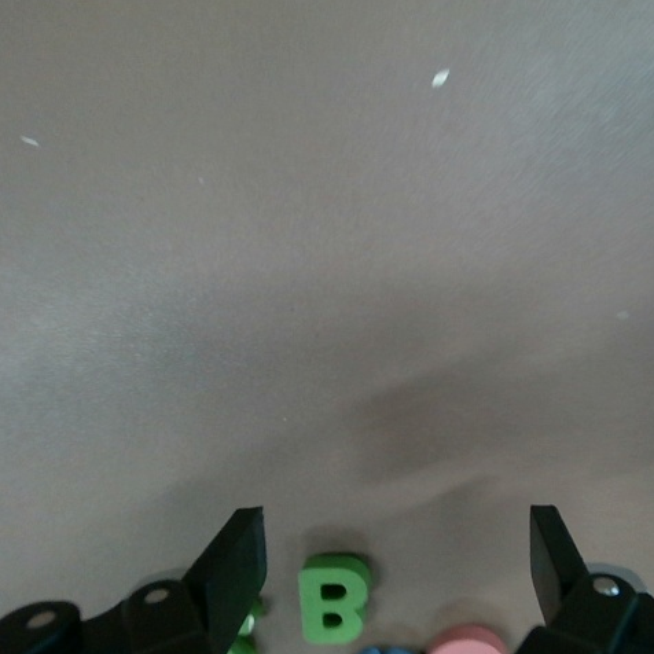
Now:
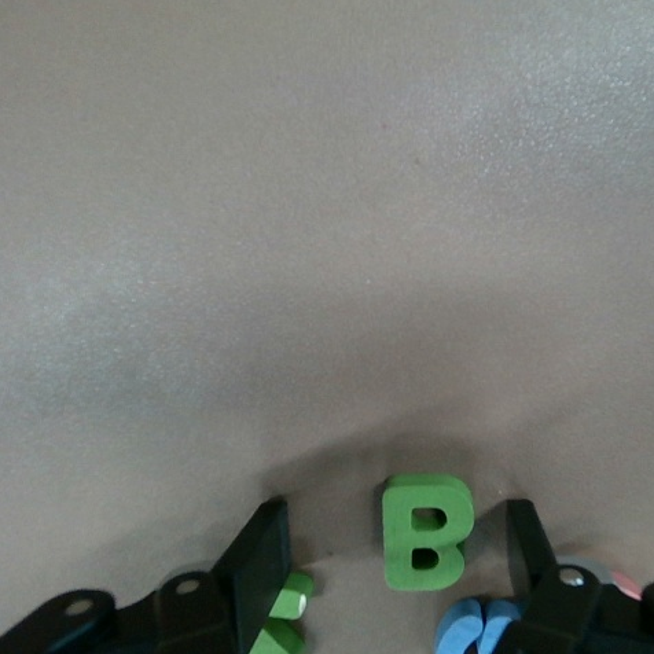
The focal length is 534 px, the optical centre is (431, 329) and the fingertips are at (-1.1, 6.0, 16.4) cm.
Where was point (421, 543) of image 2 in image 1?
[328, 609]
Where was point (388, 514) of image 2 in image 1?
[303, 587]
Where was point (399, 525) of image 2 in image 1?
[311, 595]
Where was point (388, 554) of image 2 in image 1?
[304, 616]
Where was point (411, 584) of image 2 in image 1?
[323, 639]
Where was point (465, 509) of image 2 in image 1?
[360, 585]
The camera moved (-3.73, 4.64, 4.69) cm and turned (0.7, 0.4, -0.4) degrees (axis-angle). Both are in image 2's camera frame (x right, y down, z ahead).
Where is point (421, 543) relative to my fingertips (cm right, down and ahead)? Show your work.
Same point in image 1: (328, 609)
Lens distortion: small
Without the rotation = (328, 609) rotated by (-0.7, -0.4, 0.4) degrees = (321, 617)
Parallax in x = 321 - 421 = -100 px
Pixels from centre = 321 - 431 = -110 px
Depth = (focal length * move right - pixels from centre * move ahead) / parallax = (534 * (-3.73) - (-110) * 4.69) / (-100) = (-1991.82 - (-515.9)) / (-100) = -1475.92 / (-100) = 14.8 cm
Right of the camera = (x - centre x) * depth / focal length = (421 - 431) * 14.8 / 534 = -0.3 cm
Down from the camera = (y - centre y) * depth / focal length = (543 - 329) * 14.8 / 534 = 5.9 cm
From the fingertips = (right, down, depth) - fingertips = (-0.3, 5.9, 14.8) - (-1.1, 6.0, 16.4) = (0.8, -0.1, -1.6) cm
Would closing now pinch that exact spot? yes
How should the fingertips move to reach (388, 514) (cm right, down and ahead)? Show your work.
Same point in image 1: (303, 587)
Lens distortion: small
Without the rotation = (303, 587) rotated by (-0.7, -0.4, 0.4) degrees = (296, 595)
Parallax in x = 296 - 388 = -92 px
Pixels from centre = 296 - 431 = -135 px
Depth = (focal length * move right - pixels from centre * move ahead) / parallax = (534 * (-3.73) - (-135) * 4.69) / (-92) = (-1991.82 - (-633.15)) / (-92) = -1358.67 / (-92) = 14.8 cm
Right of the camera = (x - centre x) * depth / focal length = (388 - 431) * 14.8 / 534 = -1.2 cm
Down from the camera = (y - centre y) * depth / focal length = (514 - 329) * 14.8 / 534 = 5.1 cm
From the fingertips = (right, down, depth) - fingertips = (-1.2, 5.1, 14.8) - (-1.1, 6.0, 16.4) = (-0.1, -0.9, -1.6) cm
Would closing now pinch that exact spot? yes
